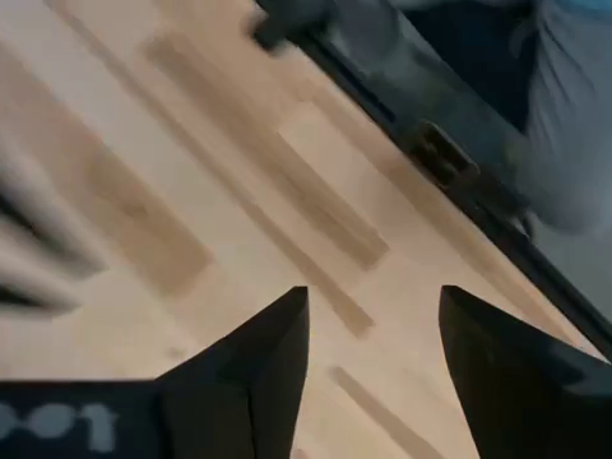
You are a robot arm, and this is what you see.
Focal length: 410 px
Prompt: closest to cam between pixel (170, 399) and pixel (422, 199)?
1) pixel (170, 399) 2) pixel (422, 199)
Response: 1

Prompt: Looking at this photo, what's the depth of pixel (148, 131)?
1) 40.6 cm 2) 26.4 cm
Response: 2

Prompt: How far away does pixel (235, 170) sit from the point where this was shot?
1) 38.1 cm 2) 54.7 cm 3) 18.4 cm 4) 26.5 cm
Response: 4

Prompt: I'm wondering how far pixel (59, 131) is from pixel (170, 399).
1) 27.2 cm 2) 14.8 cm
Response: 1

